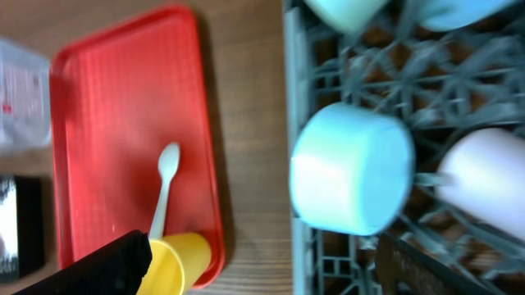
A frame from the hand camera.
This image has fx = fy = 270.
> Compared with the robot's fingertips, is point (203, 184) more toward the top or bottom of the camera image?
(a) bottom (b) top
b
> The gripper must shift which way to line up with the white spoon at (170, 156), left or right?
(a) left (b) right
a
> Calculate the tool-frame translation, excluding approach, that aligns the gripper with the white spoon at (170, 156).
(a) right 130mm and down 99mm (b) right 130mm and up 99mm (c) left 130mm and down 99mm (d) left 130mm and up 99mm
c
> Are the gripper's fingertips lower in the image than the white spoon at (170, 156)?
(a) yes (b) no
a
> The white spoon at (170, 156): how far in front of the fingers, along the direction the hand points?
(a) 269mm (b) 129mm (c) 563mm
a
